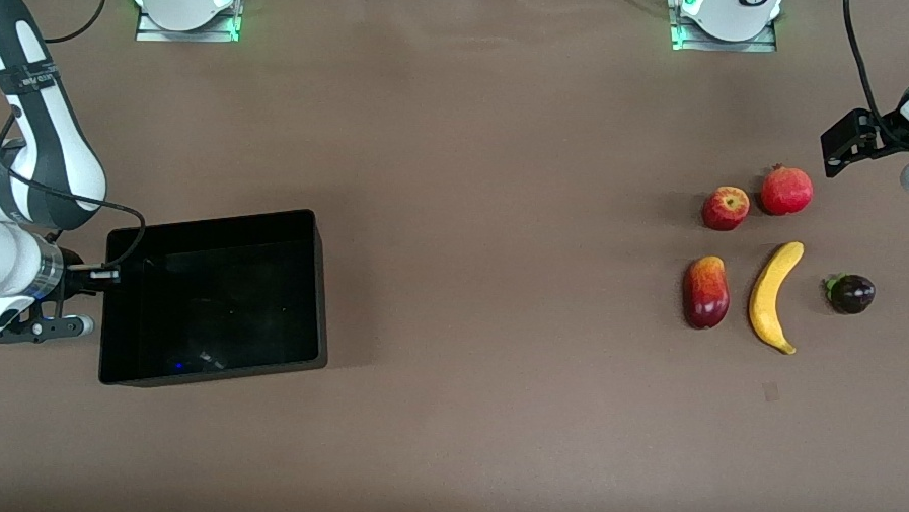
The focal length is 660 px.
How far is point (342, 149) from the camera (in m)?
1.184
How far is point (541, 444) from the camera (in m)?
1.019
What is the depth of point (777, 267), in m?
1.072
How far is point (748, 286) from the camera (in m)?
1.096
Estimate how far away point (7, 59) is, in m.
0.665
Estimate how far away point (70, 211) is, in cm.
73.7
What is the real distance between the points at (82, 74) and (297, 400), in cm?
75.2
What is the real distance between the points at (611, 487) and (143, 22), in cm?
119.2
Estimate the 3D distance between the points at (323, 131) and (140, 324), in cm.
45.4
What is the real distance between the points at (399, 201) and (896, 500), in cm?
90.4
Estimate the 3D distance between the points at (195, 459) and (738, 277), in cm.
92.1
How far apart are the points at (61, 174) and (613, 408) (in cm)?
81.5
